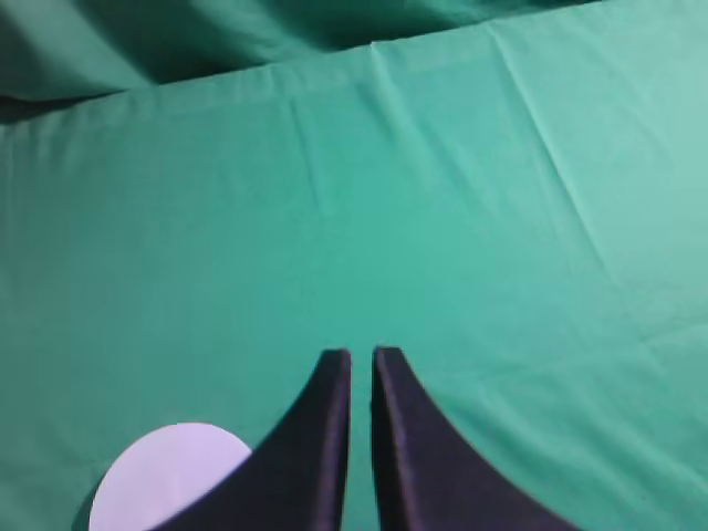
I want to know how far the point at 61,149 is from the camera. 21.0 in
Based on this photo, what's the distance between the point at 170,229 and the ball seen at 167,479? 8.2 in
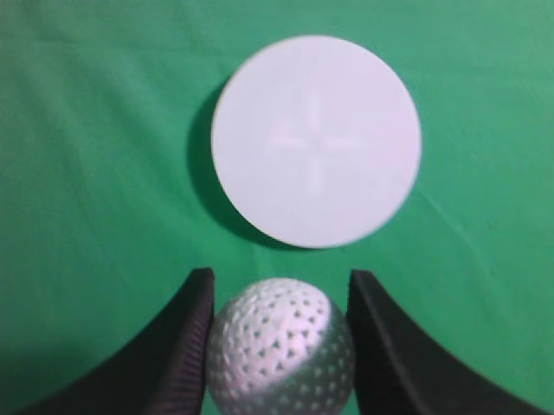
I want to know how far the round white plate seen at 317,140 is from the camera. 9.8 in
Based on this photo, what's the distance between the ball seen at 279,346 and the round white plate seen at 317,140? 6.7 in
